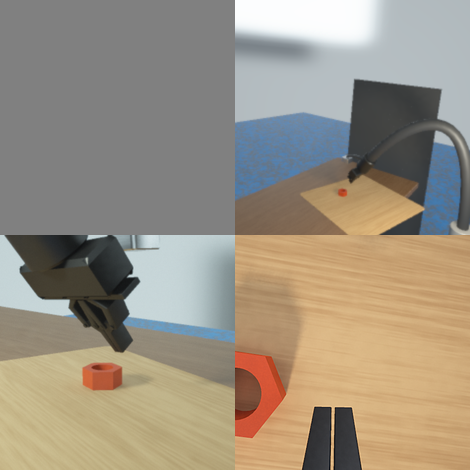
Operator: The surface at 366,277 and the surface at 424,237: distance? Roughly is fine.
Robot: About 4 cm.
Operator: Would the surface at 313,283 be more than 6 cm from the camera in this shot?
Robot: yes
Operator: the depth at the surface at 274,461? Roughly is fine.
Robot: About 14 cm from the camera.
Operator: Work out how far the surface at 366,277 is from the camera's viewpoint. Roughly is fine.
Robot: 15 cm from the camera.
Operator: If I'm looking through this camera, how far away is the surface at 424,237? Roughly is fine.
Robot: Around 15 cm.
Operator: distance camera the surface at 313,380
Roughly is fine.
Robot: It's about 14 cm away.
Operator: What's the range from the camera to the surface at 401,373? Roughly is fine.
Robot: Close to 15 cm.
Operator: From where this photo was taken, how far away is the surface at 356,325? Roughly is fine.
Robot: Its depth is about 15 cm.
